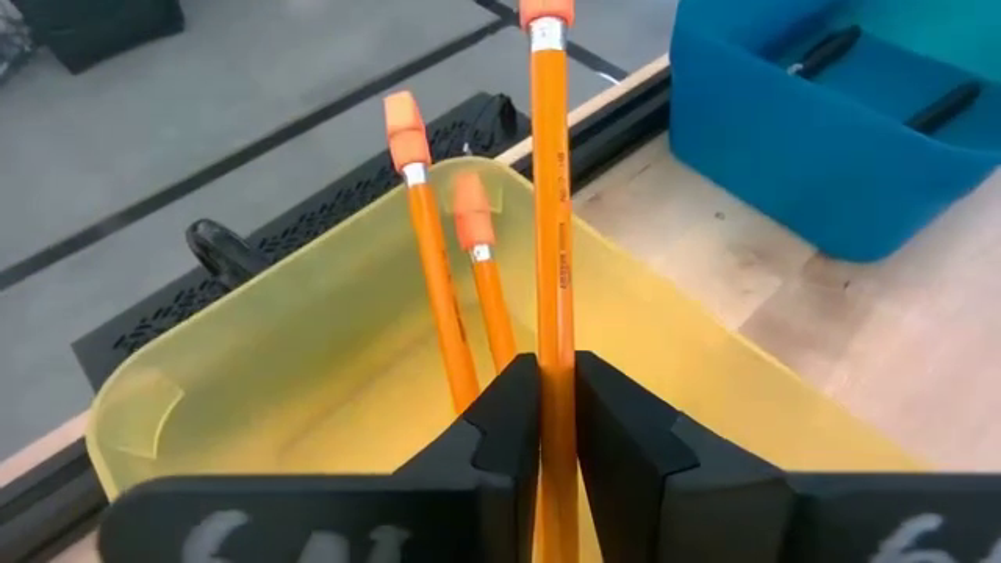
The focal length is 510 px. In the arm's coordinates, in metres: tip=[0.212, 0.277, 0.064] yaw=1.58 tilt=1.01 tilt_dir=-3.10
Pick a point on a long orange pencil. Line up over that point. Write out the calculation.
Long orange pencil: at (404, 124)
Spot straight below the gripper: (552, 374)
Offset right in the picture ≈ -0.038 m
Offset up in the picture ≈ 0.072 m
Picture right, in the arm's axes = (cos(yaw), sin(yaw)) = (cos(1.58), sin(1.58)) = (-0.009, 1.000)
Picture up, in the arm's axes = (-sin(yaw), cos(yaw)) = (-1.000, -0.009)
Move = offset right × picture right + offset up × picture up = -0.038 × (-0.009, 1.000) + 0.072 × (-1.000, -0.009) = (-0.072, -0.039) m
Target = tip + move = (0.212, 0.277) + (-0.072, -0.039) = (0.140, 0.238) m
Distance to move = √((-0.072)² + (-0.039)²) = 0.082 m
Lined up before moving (within 0.02 m)? 0.082 ≥ 0.02, so no
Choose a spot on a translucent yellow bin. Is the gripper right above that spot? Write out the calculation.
Translucent yellow bin: at (290, 385)
Spot straight below the gripper: (552, 374)
Offset right in the picture ≈ -0.083 m
Offset up in the picture ≈ 0.022 m (measured in the arm's xy plane; from this camera angle, the point appears below the landing spot)
Picture right, in the arm's axes = (cos(yaw), sin(yaw)) = (cos(1.58), sin(1.58)) = (-0.009, 1.000)
Picture up, in the arm's axes = (-sin(yaw), cos(yaw)) = (-1.000, -0.009)
Move = offset right × picture right + offset up × picture up = -0.083 × (-0.009, 1.000) + 0.022 × (-1.000, -0.009) = (-0.021, -0.083) m
Target = tip + move = (0.212, 0.277) + (-0.021, -0.083) = (0.191, 0.194) m
Distance to move = √((-0.021)² + (-0.083)²) = 0.086 m
Lined up (within 0.02 m)? 0.086 ≥ 0.02, so no
